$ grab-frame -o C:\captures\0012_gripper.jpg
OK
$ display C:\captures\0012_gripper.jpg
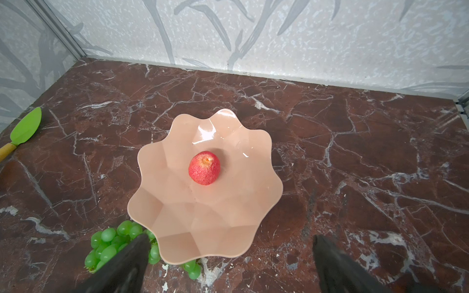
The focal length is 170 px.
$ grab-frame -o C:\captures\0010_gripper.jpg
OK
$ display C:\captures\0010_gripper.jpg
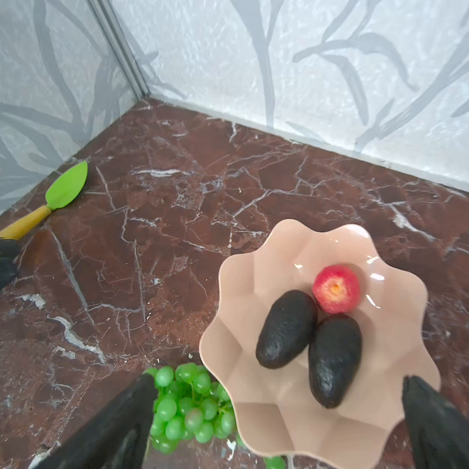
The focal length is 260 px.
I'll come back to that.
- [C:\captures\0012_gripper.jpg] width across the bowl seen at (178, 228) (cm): 24.0
